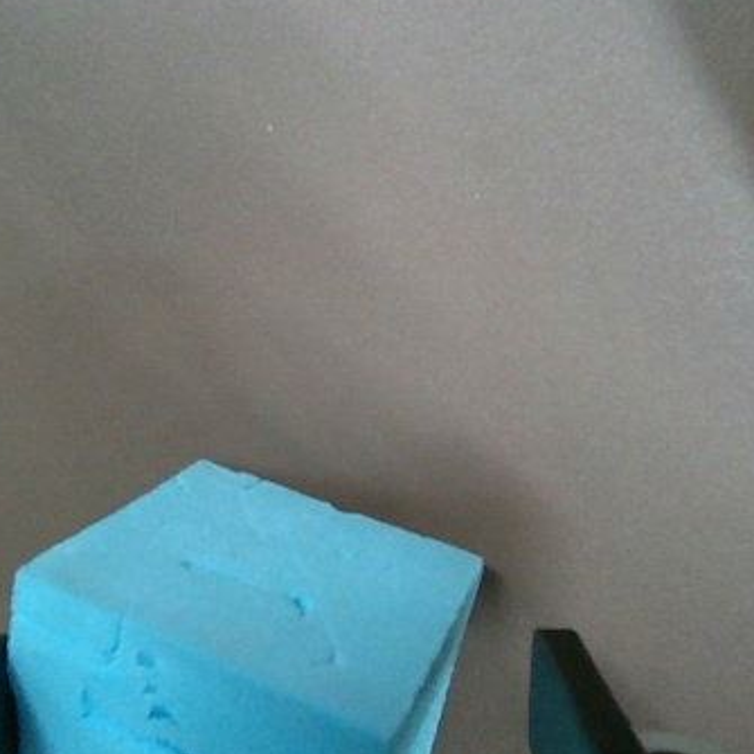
Question: Please report the distance between the lens and the light blue block near <235, 694>. (in cm) Roughly is fine. Reply in plain English.
Answer: The depth of the light blue block near <235, 694> is 12 cm.

